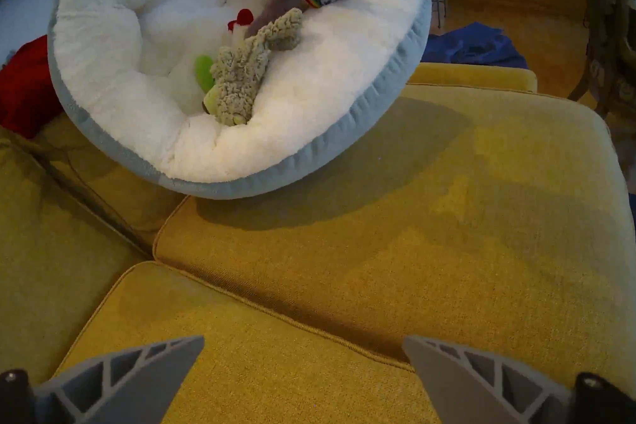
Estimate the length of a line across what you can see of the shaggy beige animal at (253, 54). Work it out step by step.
Physical size ~ 12.0 cm
Edge pixels: (215, 115), (275, 20)
Apparent size = sqrt((275 - 215)**2 + (115 - 20)**2) = 112 px
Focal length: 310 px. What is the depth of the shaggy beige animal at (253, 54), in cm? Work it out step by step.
Depth = focal length * physical size / apparent size = 310 * 12.0 / 112 = 33.2 cm
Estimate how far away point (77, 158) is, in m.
0.458
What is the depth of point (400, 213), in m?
0.377
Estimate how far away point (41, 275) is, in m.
0.384
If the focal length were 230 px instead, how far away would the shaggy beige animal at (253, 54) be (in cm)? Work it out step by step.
Depth = focal length * physical size / apparent size = 230 * 12.0 / 112 = 24.6 cm
